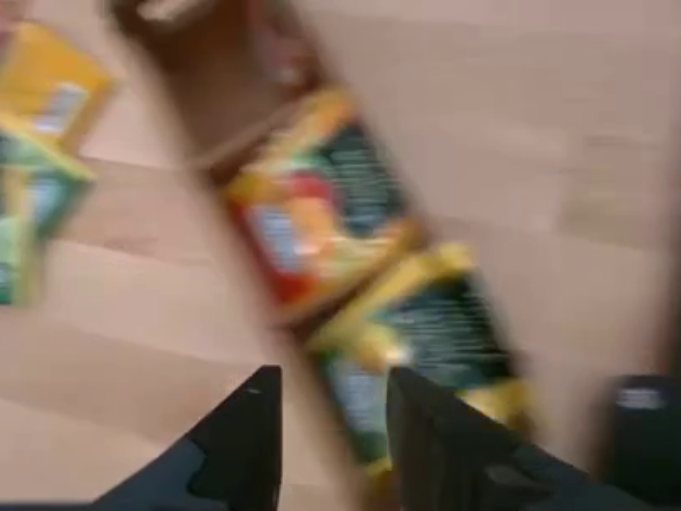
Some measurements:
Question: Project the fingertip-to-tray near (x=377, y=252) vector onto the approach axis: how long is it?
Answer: About 11.1 cm

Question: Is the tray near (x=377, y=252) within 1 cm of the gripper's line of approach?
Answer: No

